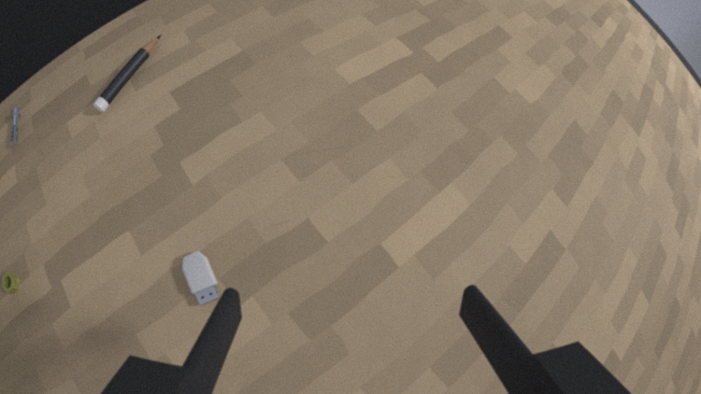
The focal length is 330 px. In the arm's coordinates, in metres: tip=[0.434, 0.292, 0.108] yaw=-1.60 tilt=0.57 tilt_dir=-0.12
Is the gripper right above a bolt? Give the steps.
Bolt: at (16, 118)
Going straight down, the gripper lands at: (331, 307)
Gap right in the image ≈ -0.323 m
Gap up in the image ≈ 0.141 m
Image right, in the arm's axes = (cos(yaw), sin(yaw)) = (cos(-1.60), sin(-1.60)) = (-0.029, -1.000)
Image up, in the arm's axes = (-sin(yaw), cos(yaw)) = (1.000, -0.029)
Move = gap right × image right + gap up × image up = -0.323 × (-0.029, -1.000) + 0.141 × (1.000, -0.029) = (0.150, 0.319) m
Target = tip + move = (0.434, 0.292) + (0.150, 0.319) = (0.584, 0.611) m
Length of the move = √(0.150² + 0.319²) = 0.353 m
Lined up (within 0.02 m)? 0.353 ≥ 0.02, so no
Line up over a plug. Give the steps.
Plug: at (200, 277)
Going straight down, the gripper lands at: (331, 307)
Gap right in the image ≈ -0.084 m
Gap up in the image ≈ 0.015 m
Image right, in the arm's axes = (cos(yaw), sin(yaw)) = (cos(-1.60), sin(-1.60)) = (-0.029, -1.000)
Image up, in the arm's axes = (-sin(yaw), cos(yaw)) = (1.000, -0.029)
Move = gap right × image right + gap up × image up = -0.084 × (-0.029, -1.000) + 0.015 × (1.000, -0.029) = (0.017, 0.084) m
Target = tip + move = (0.434, 0.292) + (0.017, 0.084) = (0.451, 0.376) m
Length of the move = √(0.017² + 0.084²) = 0.086 m
Lined up before moving (within 0.02 m)? 0.086 ≥ 0.02, so no
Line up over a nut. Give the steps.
Nut: at (13, 280)
Going straight down, the gripper lands at: (331, 307)
Gap right in the image ≈ -0.260 m
Gap up in the image ≈ -0.015 m (measured in the arm's xy plane; from this camera angle, the point appears above the landing spot)
Image right, in the arm's axes = (cos(yaw), sin(yaw)) = (cos(-1.60), sin(-1.60)) = (-0.029, -1.000)
Image up, in the arm's axes = (-sin(yaw), cos(yaw)) = (1.000, -0.029)
Move = gap right × image right + gap up × image up = -0.260 × (-0.029, -1.000) + (-0.015) × (1.000, -0.029) = (-0.007, 0.260) m
Target = tip + move = (0.434, 0.292) + (-0.007, 0.260) = (0.427, 0.552) m
Length of the move = √((-0.007)² + 0.260²) = 0.260 m
Lined up before moving (within 0.02 m)? 0.260 ≥ 0.02, so no
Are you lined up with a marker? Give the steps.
Marker: at (124, 76)
Going straight down, the gripper lands at: (331, 307)
Gap right in the image ≈ -0.186 m
Gap up in the image ≈ 0.178 m
Image right, in the arm's axes = (cos(yaw), sin(yaw)) = (cos(-1.60), sin(-1.60)) = (-0.029, -1.000)
Image up, in the arm's axes = (-sin(yaw), cos(yaw)) = (1.000, -0.029)
Move = gap right × image right + gap up × image up = -0.186 × (-0.029, -1.000) + 0.178 × (1.000, -0.029) = (0.183, 0.181) m
Target = tip + move = (0.434, 0.292) + (0.183, 0.181) = (0.617, 0.473) m
Length of the move = √(0.183² + 0.181²) = 0.257 m
Lined up (within 0.02 m)? 0.257 ≥ 0.02, so no
